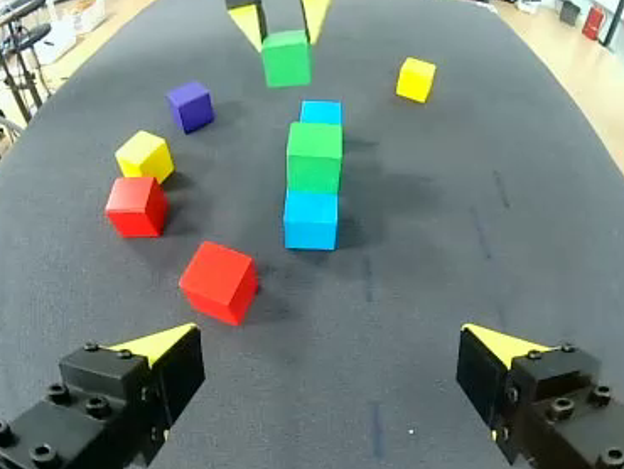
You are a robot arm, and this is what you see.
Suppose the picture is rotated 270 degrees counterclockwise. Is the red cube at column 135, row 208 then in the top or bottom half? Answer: Top
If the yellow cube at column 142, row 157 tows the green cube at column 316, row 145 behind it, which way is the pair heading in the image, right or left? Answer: Left
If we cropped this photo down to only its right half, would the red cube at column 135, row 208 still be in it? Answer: No
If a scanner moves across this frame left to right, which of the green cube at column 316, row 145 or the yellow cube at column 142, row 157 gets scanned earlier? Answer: The yellow cube
